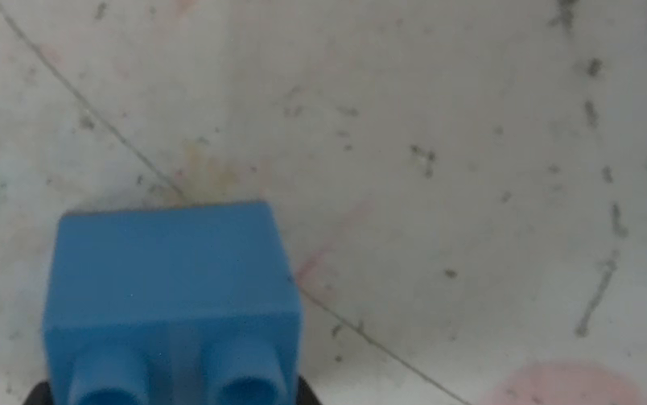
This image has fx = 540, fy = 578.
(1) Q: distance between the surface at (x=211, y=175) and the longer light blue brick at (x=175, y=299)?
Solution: 1.8 centimeters.
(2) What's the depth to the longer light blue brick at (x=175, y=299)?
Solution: 6.9 centimeters.
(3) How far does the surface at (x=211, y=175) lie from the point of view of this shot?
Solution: 7.8 centimeters.
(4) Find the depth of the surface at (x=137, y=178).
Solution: 7.5 centimeters.
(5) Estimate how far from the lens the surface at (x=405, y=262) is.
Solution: 9.9 centimeters.
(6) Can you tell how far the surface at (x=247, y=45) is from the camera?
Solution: 6.8 centimeters.
